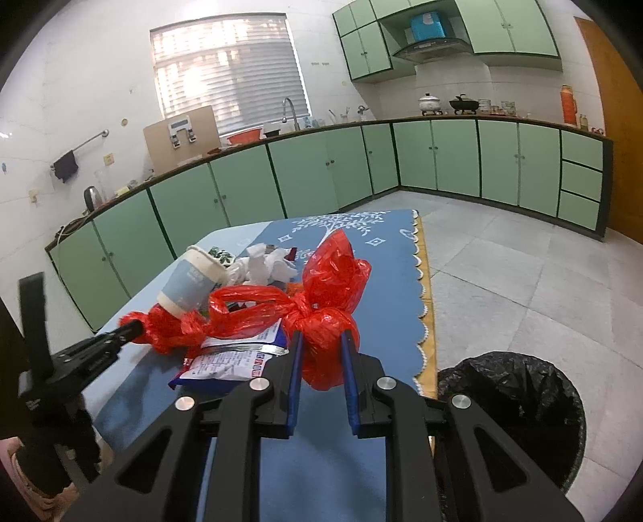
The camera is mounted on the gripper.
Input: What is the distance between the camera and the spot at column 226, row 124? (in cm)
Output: About 177.8 centimetres from the camera.
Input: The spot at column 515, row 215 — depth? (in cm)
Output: Depth: 147.3 centimetres.
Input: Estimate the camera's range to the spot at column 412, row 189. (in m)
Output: The depth is 2.356 metres.
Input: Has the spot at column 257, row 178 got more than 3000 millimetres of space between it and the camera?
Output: No
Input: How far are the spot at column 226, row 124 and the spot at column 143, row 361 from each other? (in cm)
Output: 218.8 centimetres or so.
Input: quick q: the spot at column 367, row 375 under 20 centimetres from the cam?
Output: Yes
